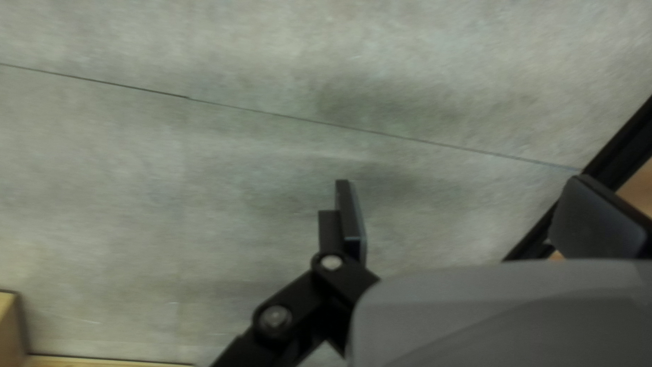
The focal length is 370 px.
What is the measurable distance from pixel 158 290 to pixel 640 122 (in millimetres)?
421

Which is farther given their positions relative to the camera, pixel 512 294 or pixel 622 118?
pixel 622 118

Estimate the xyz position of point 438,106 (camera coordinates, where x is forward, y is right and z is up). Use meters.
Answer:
(0.242, 0.076, 0.052)

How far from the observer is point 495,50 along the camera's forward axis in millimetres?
219

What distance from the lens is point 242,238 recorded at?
31.2cm

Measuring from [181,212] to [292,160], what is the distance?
10.0cm

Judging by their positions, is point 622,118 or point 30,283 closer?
point 622,118

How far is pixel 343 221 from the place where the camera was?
0.119 meters

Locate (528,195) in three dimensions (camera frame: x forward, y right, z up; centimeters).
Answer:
(30.5, 17.1, -0.8)

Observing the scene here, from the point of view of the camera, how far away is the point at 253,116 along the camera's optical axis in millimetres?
235

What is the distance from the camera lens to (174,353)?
1.453 ft

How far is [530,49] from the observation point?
0.221 metres

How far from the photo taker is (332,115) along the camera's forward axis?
0.239 meters

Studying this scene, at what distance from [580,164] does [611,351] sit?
273 millimetres

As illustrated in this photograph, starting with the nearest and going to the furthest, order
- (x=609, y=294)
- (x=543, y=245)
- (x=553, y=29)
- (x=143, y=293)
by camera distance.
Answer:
1. (x=609, y=294)
2. (x=553, y=29)
3. (x=543, y=245)
4. (x=143, y=293)

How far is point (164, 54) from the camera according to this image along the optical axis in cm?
20.4

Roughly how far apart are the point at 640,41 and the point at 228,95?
25.5 cm

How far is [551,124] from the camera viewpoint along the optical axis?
25.9cm

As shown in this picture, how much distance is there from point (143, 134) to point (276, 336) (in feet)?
0.634

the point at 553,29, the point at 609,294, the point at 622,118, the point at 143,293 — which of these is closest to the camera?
the point at 609,294

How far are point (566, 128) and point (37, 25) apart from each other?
0.333 meters

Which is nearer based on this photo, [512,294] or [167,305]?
[512,294]

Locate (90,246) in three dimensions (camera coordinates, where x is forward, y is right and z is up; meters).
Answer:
(0.305, -0.195, -0.051)
